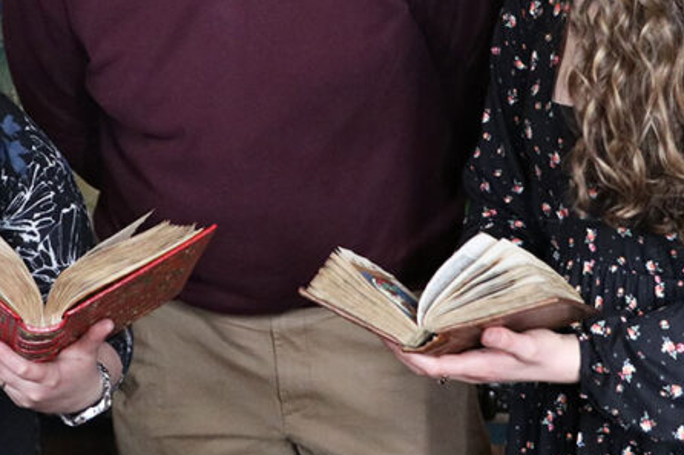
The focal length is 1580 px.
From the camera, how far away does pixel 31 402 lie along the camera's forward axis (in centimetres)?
243

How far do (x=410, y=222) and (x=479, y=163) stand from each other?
1.34ft

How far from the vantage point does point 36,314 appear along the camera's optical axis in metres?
2.22

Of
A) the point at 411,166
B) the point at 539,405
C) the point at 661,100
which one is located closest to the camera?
the point at 661,100

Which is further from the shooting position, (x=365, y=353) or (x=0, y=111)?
(x=365, y=353)

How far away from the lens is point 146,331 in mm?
3256

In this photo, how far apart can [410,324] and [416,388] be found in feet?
2.85

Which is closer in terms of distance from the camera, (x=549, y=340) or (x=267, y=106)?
(x=549, y=340)

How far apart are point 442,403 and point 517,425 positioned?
59 centimetres

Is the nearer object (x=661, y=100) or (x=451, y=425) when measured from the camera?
(x=661, y=100)

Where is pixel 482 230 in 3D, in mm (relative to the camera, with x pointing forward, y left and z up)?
(2638, -232, -4)

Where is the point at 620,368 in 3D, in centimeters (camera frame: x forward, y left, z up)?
(225, -39, -20)

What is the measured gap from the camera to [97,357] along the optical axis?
2583 mm

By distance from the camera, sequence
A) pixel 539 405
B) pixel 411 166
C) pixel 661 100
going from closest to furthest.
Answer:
1. pixel 661 100
2. pixel 539 405
3. pixel 411 166

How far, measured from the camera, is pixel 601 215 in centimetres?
236

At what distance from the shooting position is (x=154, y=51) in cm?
295

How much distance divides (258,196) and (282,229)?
8 cm

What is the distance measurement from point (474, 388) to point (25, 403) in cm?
111

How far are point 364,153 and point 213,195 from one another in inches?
11.6

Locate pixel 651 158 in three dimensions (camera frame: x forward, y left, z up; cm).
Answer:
(221, -43, 10)

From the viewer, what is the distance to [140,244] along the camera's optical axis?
232 cm

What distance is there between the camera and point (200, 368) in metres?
3.21

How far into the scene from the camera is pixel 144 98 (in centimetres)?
297
